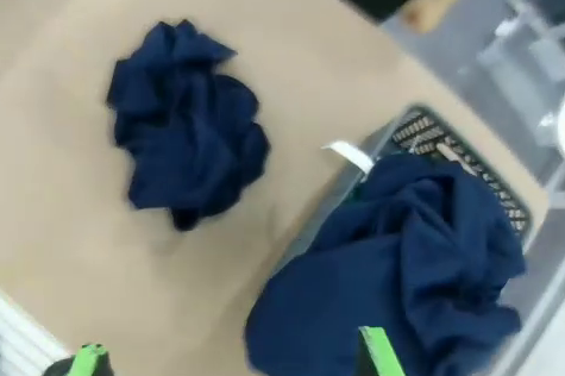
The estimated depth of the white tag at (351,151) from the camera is 0.43 meters.
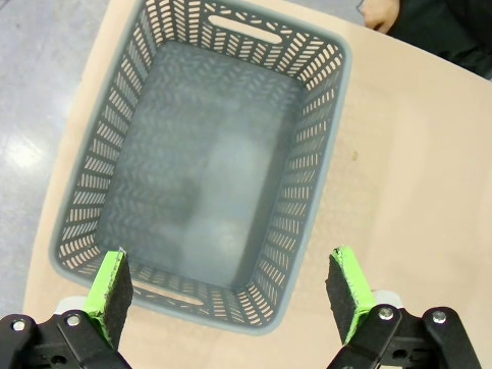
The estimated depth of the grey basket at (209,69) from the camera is 0.46 meters.
